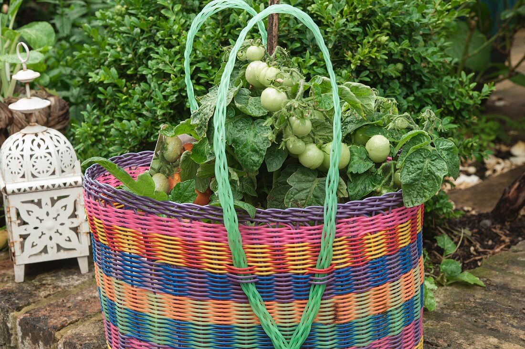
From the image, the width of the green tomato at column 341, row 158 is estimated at 3.0 cm.
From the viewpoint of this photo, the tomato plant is 91.4 cm away.
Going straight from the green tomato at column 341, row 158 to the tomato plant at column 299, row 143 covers 5.6 cm.
